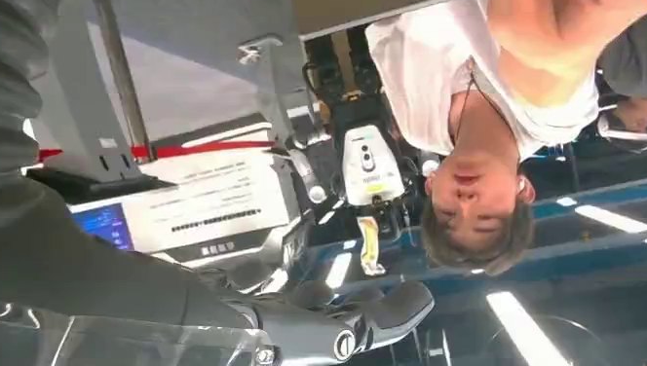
Operator: Estimate how far from the lens the spot at pixel (x=279, y=210) is.
Robot: 7.73 m
Operator: What's the range from the camera to the spot at pixel (x=258, y=225)?
Robot: 7.72 m
Operator: Distance of the spot at pixel (x=351, y=128) from the lens?
Robot: 2.09 m
Operator: Guess how far the spot at pixel (x=57, y=124) is from the lens.
Robot: 1.25 m
Operator: Estimate, in the real 3D scene, the distance from the spot at pixel (x=258, y=225) to the spot at pixel (x=67, y=164).
Robot: 6.52 m
